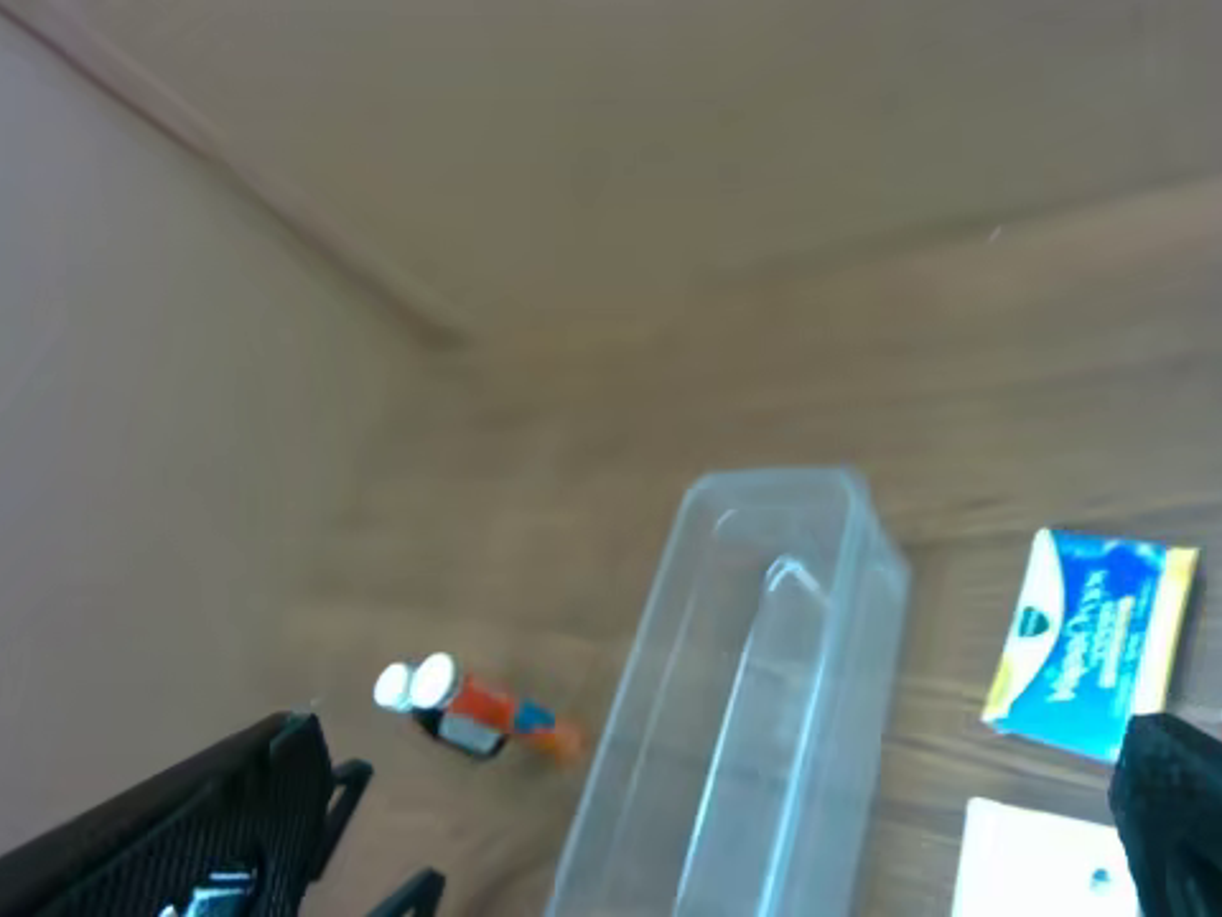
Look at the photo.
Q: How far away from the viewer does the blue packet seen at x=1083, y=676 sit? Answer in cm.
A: roughly 41.1 cm
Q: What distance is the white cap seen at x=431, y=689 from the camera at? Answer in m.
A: roughly 0.531 m
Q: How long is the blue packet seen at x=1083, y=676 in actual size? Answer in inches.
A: roughly 4.5 in
